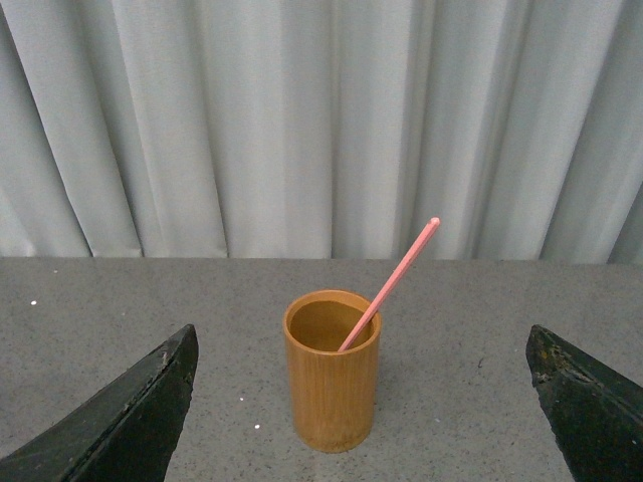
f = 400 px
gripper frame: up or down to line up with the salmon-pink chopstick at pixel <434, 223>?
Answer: down
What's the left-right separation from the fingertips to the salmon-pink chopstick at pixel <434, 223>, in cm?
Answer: 7.7 cm to the right
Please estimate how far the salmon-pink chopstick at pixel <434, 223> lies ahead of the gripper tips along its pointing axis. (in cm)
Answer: 19.6 cm
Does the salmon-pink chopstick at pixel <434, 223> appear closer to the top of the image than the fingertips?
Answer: yes
